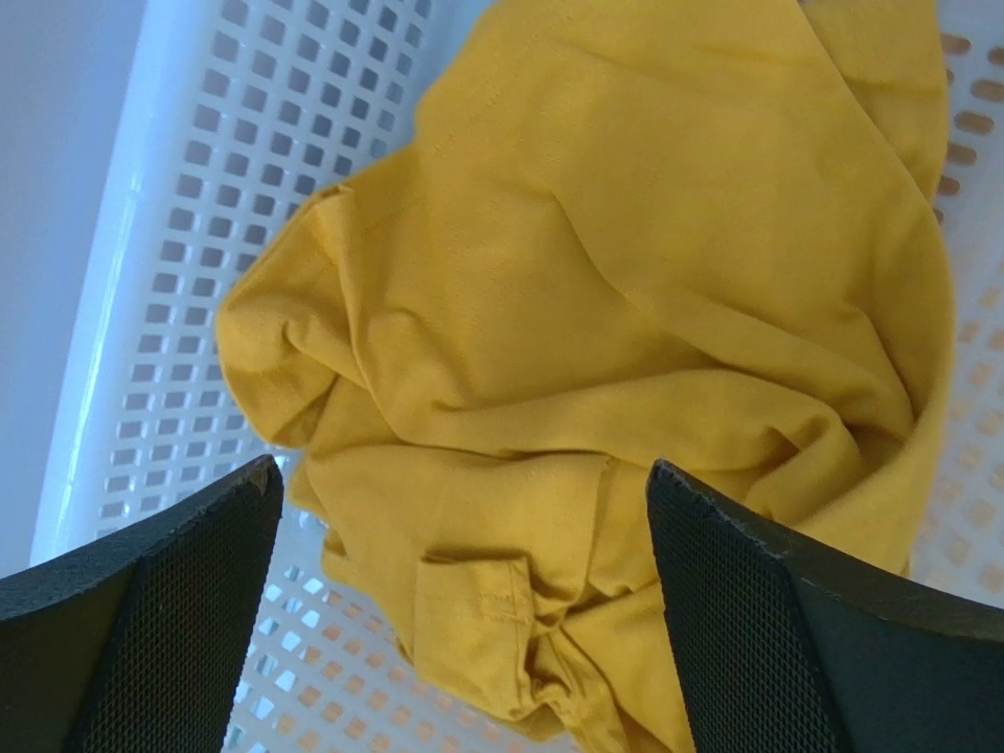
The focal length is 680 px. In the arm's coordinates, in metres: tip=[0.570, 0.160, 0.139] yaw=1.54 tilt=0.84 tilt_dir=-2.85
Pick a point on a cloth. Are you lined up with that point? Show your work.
Cloth: at (620, 280)
Going straight down, the gripper lands at: (539, 423)
Gap right in the image ~ 0.024 m
Gap up in the image ~ 0.046 m
Image right, in the arm's axes = (cos(yaw), sin(yaw)) = (cos(1.54), sin(1.54)) = (0.031, 1.000)
Image up, in the arm's axes = (-sin(yaw), cos(yaw)) = (-1.000, 0.031)
Move = gap right * image right + gap up * image up = 0.024 * (0.031, 1.000) + 0.046 * (-1.000, 0.031) = (-0.045, 0.025) m
Target = tip + move = (0.570, 0.160) + (-0.045, 0.025) = (0.525, 0.185) m
Length of the move = sqrt((-0.045)**2 + 0.025**2) = 0.051 m
Lined up (within 0.02 m)? 0.051 >= 0.02, so no
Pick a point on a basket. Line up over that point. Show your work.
Basket: at (276, 82)
Going straight down, the gripper lands at: (539, 423)
Gap right in the image ~ -0.076 m
Gap up in the image ~ 0.105 m
Image right, in the arm's axes = (cos(yaw), sin(yaw)) = (cos(1.54), sin(1.54)) = (0.031, 1.000)
Image up, in the arm's axes = (-sin(yaw), cos(yaw)) = (-1.000, 0.031)
Move = gap right * image right + gap up * image up = -0.076 * (0.031, 1.000) + 0.105 * (-1.000, 0.031) = (-0.107, -0.073) m
Target = tip + move = (0.570, 0.160) + (-0.107, -0.073) = (0.463, 0.087) m
Length of the move = sqrt((-0.107)**2 + (-0.073)**2) = 0.130 m
Lined up before moving (within 0.02 m)? 0.130 >= 0.02, so no
